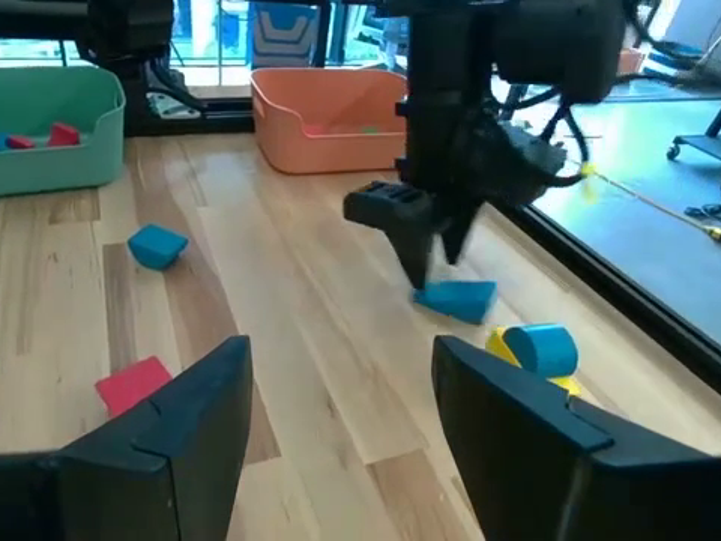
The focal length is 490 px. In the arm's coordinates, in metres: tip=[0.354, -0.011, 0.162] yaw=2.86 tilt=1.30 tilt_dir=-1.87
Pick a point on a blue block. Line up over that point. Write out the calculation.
Blue block: at (158, 245)
Going straight down, the gripper lands: below the picture
Gap right in the picture ≈ -0.113 m
Gap up in the picture ≈ 0.247 m
Picture right, in the arm's axes = (cos(yaw), sin(yaw)) = (cos(2.86), sin(2.86)) = (-0.961, 0.278)
Picture up, in the arm's axes = (-sin(yaw), cos(yaw)) = (-0.278, -0.961)
Move = gap right × picture right + gap up × picture up = -0.113 × (-0.961, 0.278) + 0.247 × (-0.278, -0.961) = (0.040, -0.269) m
New position = tip + move = (0.354, -0.011) + (0.040, -0.269) = (0.394, -0.280) m
Length of the move = √(0.040² + (-0.269)²) = 0.272 m
Already lined up (within 0.02 m)? 0.272 ≥ 0.02, so no
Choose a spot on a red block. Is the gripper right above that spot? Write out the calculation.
Red block: at (144, 376)
Going straight down, the gripper lands: below the picture
Gap right in the picture ≈ -0.090 m
Gap up in the picture ≈ 0.116 m
Picture right, in the arm's axes = (cos(yaw), sin(yaw)) = (cos(2.86), sin(2.86)) = (-0.961, 0.278)
Picture up, in the arm's axes = (-sin(yaw), cos(yaw)) = (-0.278, -0.961)
Move = gap right × picture right + gap up × picture up = -0.090 × (-0.961, 0.278) + 0.116 × (-0.278, -0.961) = (0.054, -0.136) m
New position = tip + move = (0.354, -0.011) + (0.054, -0.136) = (0.408, -0.147) m
Length of the move = √(0.054² + (-0.136)²) = 0.146 m
Lined up (within 0.02 m)? 0.146 ≥ 0.02, so no
